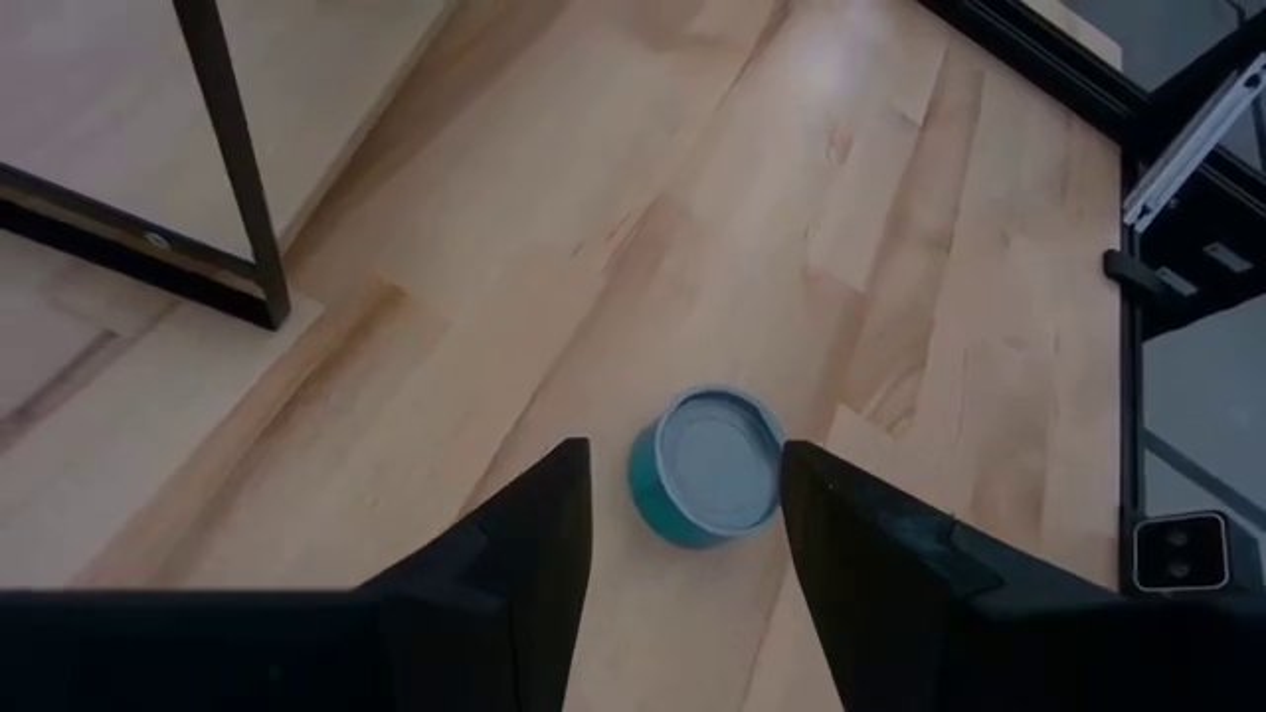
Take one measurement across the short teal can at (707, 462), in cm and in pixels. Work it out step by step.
Physical size ~ 6.9 cm
Edge pixels: (707, 386), (707, 546)
Size in the image = 546 - 386 = 160 px
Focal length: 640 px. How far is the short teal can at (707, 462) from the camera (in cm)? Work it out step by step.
Depth = focal length * physical size / size in the image = 640 * 6.9 / 160 = 27.6 cm
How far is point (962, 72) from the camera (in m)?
0.548
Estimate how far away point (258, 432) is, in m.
0.241
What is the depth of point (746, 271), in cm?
36.3
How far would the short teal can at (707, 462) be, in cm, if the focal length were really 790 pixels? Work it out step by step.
Depth = focal length * physical size / size in the image = 790 * 6.9 / 160 = 34.1 cm
